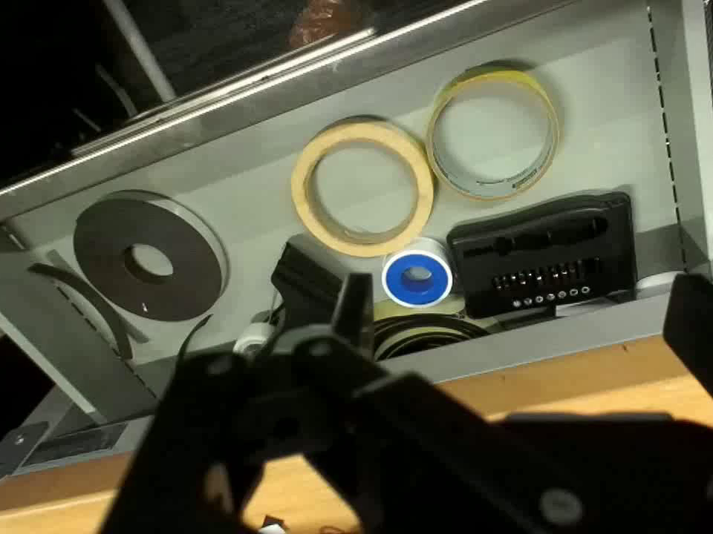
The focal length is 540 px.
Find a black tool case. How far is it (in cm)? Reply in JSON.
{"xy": [541, 252], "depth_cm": 39.4}
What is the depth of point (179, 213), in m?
0.406
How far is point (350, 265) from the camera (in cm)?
42.8
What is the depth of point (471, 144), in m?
0.370
